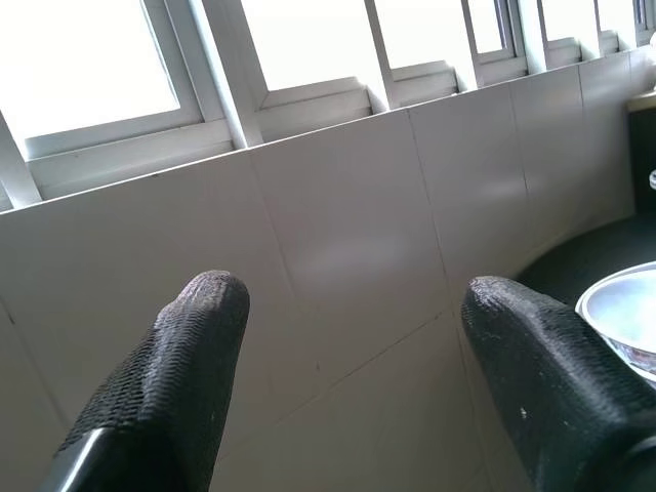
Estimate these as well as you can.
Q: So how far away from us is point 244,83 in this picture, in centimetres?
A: 38.5
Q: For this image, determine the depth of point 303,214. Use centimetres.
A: 36.1
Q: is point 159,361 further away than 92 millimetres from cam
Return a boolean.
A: false
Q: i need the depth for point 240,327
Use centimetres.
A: 9.1
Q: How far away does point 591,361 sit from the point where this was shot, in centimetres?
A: 6.2
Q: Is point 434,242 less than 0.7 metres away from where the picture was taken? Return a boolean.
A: true
